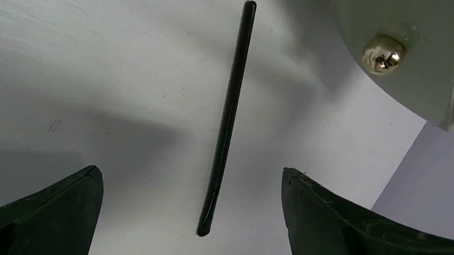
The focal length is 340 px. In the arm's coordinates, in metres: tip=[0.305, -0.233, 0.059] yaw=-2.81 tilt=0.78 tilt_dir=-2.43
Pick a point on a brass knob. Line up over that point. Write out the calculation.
Brass knob: at (383, 51)
Spot straight below the gripper: (134, 131)
Offset right in the picture ~ 0.130 m
Offset up in the picture ~ 0.027 m
Picture right, in the arm's axes = (cos(yaw), sin(yaw)) = (cos(-2.81), sin(-2.81)) = (-0.946, -0.326)
Picture up, in the arm's axes = (-sin(yaw), cos(yaw)) = (0.326, -0.946)
Move = offset right * picture right + offset up * picture up = 0.130 * (-0.946, -0.326) + 0.027 * (0.326, -0.946) = (-0.114, -0.068) m
Target = tip + move = (0.305, -0.233) + (-0.114, -0.068) = (0.191, -0.301) m
Distance to move = sqrt((-0.114)**2 + (-0.068)**2) = 0.133 m
Lined up before moving (within 0.02 m)? 0.133 >= 0.02, so no
